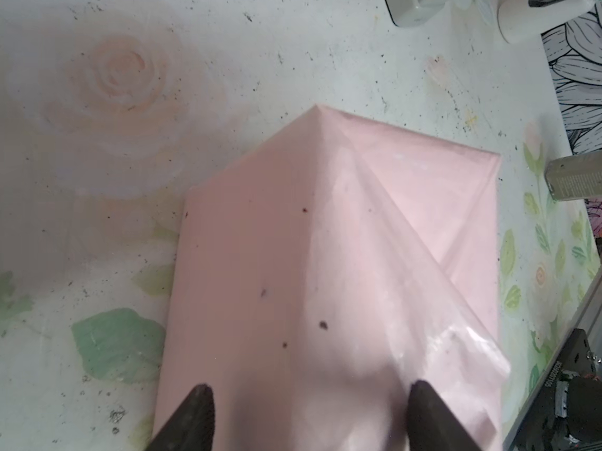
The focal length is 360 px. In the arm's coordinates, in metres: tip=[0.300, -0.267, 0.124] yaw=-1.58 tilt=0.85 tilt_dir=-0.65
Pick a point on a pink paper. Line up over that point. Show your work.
Pink paper: at (333, 299)
Going straight down, the gripper lands at: (309, 408)
Offset right in the picture ≈ -0.004 m
Offset up in the picture ≈ 0.027 m
Picture right, in the arm's axes = (cos(yaw), sin(yaw)) = (cos(-1.58), sin(-1.58)) = (-0.009, -1.000)
Picture up, in the arm's axes = (-sin(yaw), cos(yaw)) = (1.000, -0.009)
Move = offset right · picture right + offset up · picture up = -0.004 · (-0.009, -1.000) + 0.027 · (1.000, -0.009) = (0.027, 0.004) m
New position = tip + move = (0.300, -0.267) + (0.027, 0.004) = (0.327, -0.263) m
Distance to move = √(0.027² + 0.004²) = 0.027 m
Lined up already (within 0.02 m)? 0.027 ≥ 0.02, so no
